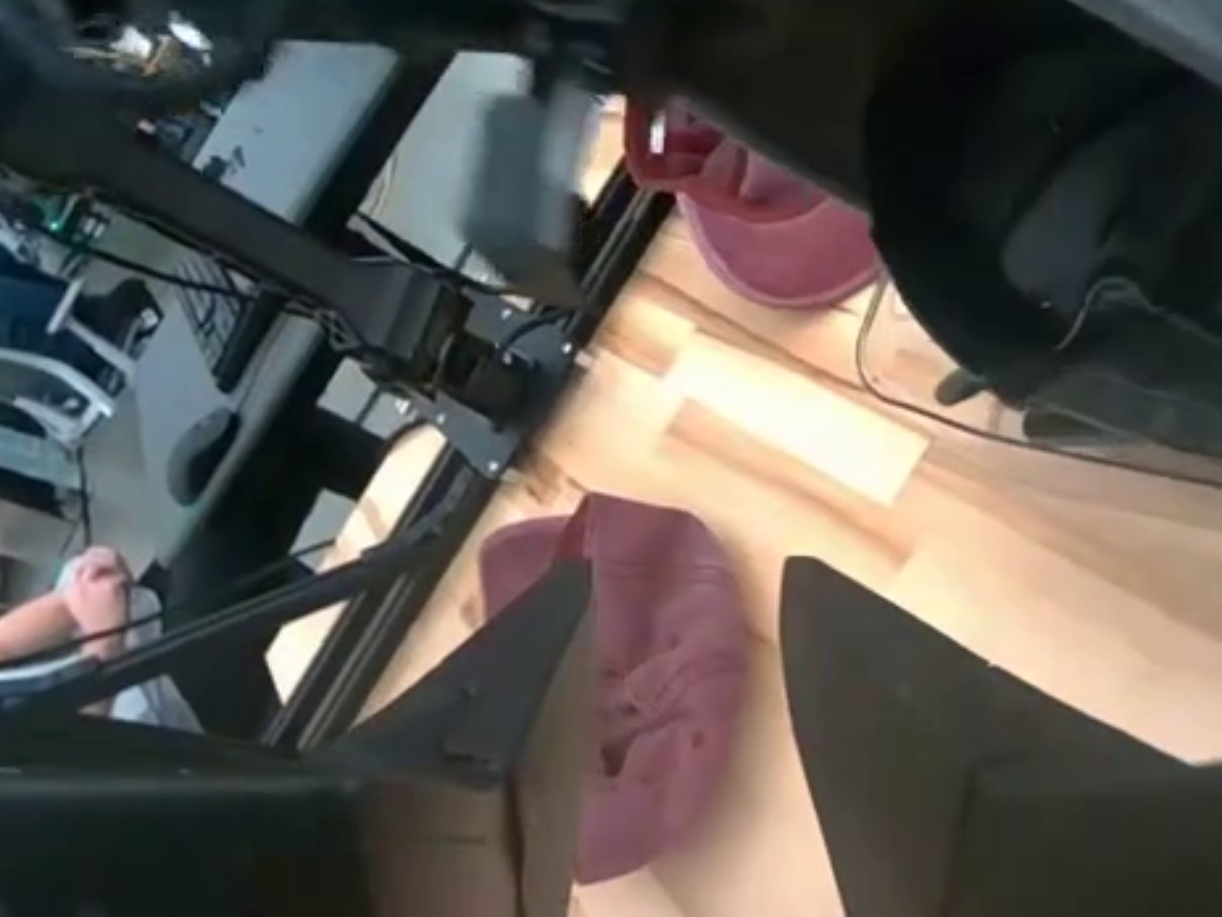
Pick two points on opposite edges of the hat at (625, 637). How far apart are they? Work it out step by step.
Physical size ≈ 18.3 cm
Endpoints: (581, 507), (690, 826)
Size in the image = sqrt((690 - 581)^2 + (826 - 507)^2) = 337 px
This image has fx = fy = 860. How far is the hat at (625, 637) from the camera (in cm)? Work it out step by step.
Depth = focal length * physical size / size in the image = 860 * 18.3 / 337 = 46.7 cm
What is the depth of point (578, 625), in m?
0.08
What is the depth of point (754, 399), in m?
0.54
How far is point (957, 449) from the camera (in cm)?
43.0
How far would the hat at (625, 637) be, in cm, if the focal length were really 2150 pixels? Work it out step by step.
Depth = focal length * physical size / size in the image = 2150 * 18.3 / 337 = 116.8 cm
